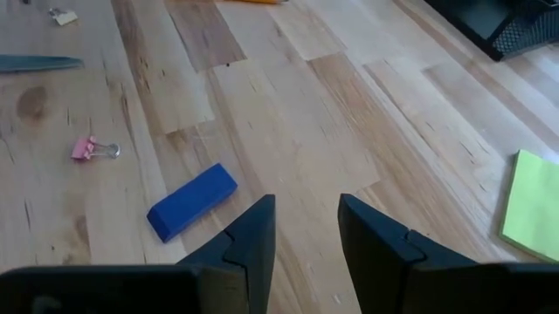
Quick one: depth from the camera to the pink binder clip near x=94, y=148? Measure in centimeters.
17.7 cm
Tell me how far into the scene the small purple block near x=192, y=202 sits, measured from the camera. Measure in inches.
6.2 in
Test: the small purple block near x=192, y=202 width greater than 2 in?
no
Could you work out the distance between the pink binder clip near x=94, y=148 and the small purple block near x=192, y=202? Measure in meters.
0.077 m
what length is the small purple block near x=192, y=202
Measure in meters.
0.050 m
